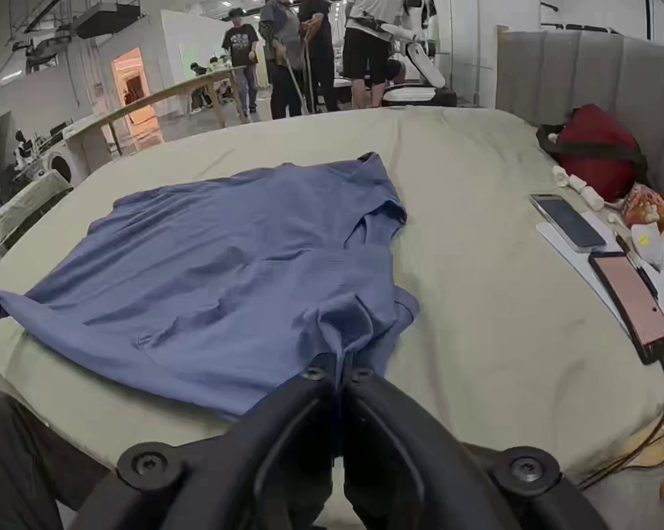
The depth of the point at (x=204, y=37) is 493.5 cm.
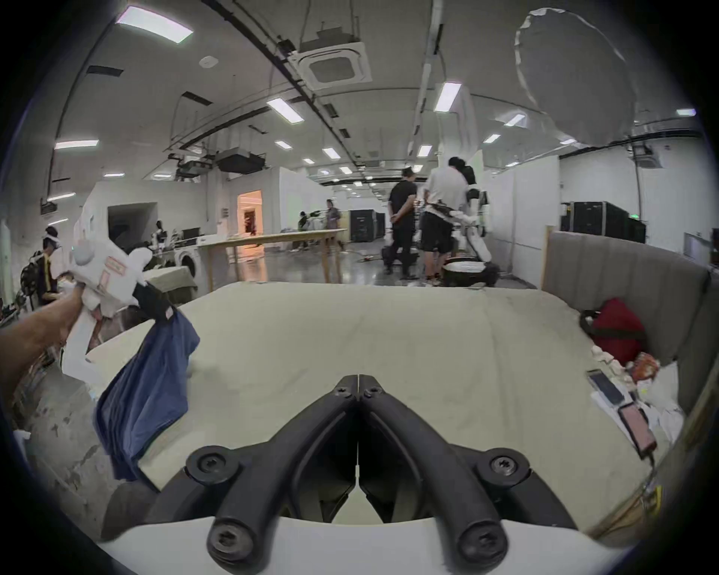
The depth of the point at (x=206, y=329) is 66.4 cm.
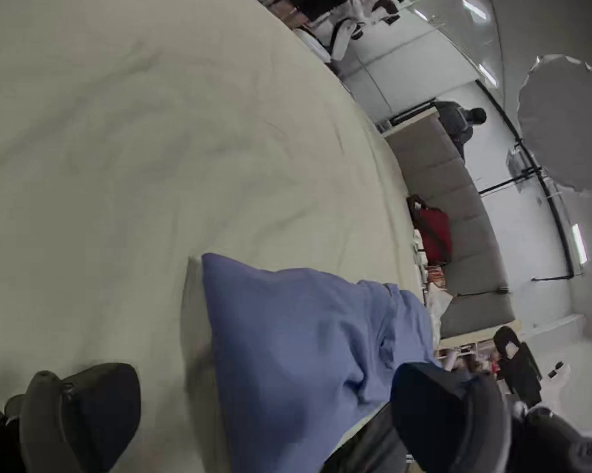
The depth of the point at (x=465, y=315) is 86.6 cm.
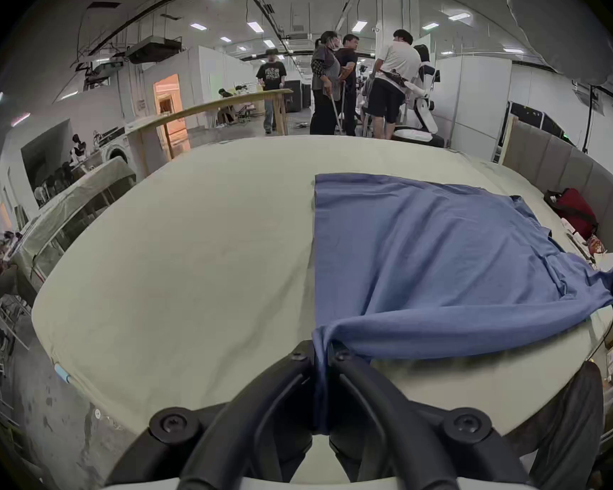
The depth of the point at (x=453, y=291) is 18.6 cm.
